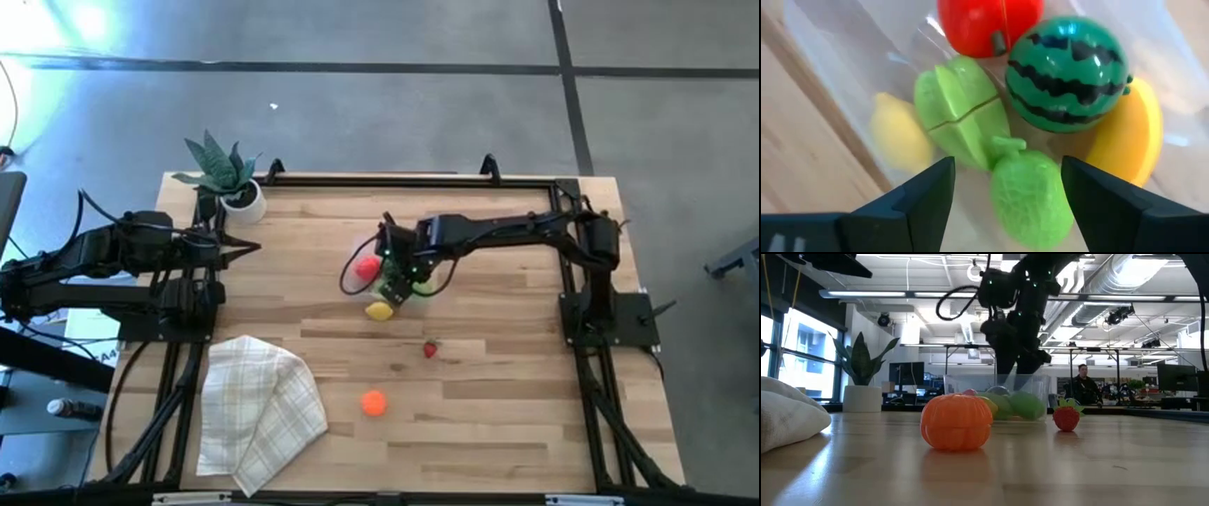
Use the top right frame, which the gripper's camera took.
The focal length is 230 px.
<question>how far left right up down to get on the watermelon located at (1067,74)
Give it in inches.</question>
<answer>Right: 0.9 inches, up: 1.7 inches</answer>
